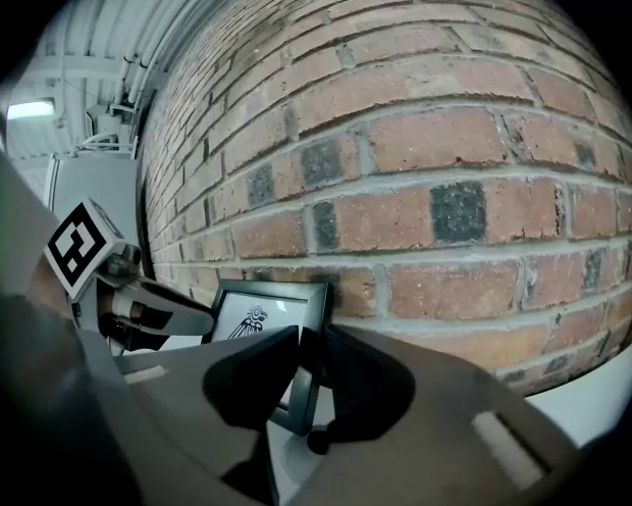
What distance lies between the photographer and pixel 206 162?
206 millimetres

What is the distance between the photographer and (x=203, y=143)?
0.674ft

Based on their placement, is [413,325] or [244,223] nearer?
[413,325]

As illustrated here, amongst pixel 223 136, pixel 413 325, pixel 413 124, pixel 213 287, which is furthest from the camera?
pixel 213 287

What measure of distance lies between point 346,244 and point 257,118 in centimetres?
18.3

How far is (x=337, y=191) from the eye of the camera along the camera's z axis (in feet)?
0.397

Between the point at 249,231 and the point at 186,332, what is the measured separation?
13.1cm

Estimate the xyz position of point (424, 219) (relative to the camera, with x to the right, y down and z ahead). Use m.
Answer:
(0.077, -0.024, 0.096)

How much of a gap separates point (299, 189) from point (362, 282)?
0.101m

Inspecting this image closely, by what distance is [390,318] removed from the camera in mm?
118

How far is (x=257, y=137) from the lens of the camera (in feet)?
0.488

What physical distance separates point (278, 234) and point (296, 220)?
0.084 ft

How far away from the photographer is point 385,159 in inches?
3.92

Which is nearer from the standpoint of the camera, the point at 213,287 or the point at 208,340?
the point at 208,340

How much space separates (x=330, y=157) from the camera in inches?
4.65

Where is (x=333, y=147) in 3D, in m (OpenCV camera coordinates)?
(0.015, -0.089, 0.115)

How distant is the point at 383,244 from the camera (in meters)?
0.112

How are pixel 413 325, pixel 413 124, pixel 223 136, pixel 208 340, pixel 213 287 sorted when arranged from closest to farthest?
pixel 413 124
pixel 413 325
pixel 208 340
pixel 223 136
pixel 213 287

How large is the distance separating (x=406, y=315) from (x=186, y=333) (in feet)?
0.674

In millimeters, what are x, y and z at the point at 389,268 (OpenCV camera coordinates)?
(57, 12, 113)

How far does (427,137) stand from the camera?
82mm

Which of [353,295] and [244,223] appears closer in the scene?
[353,295]

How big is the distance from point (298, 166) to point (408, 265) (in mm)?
128
